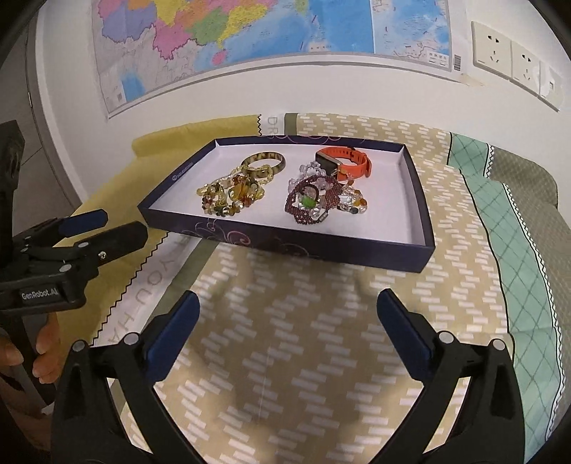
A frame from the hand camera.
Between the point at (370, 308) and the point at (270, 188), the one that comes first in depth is the point at (370, 308).
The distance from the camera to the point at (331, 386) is 10.4 cm.
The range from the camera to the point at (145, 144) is 47.5 cm.
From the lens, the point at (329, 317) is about 13.8 cm away.
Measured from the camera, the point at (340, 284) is 15.6 cm away.
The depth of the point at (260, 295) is 15.7 cm.
